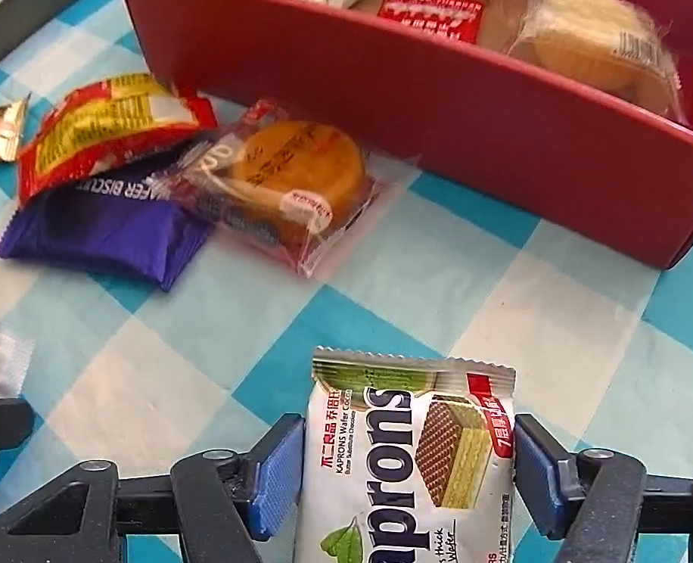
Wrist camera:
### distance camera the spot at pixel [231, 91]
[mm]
Approximately 260mm.

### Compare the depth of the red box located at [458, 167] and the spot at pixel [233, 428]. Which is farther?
I'd go with the red box located at [458, 167].

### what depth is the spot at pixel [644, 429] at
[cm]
Close to 17cm.

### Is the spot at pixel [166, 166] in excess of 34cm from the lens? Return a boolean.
False

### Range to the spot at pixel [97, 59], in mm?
Depth: 301mm.

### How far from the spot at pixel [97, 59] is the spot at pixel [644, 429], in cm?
About 34cm.

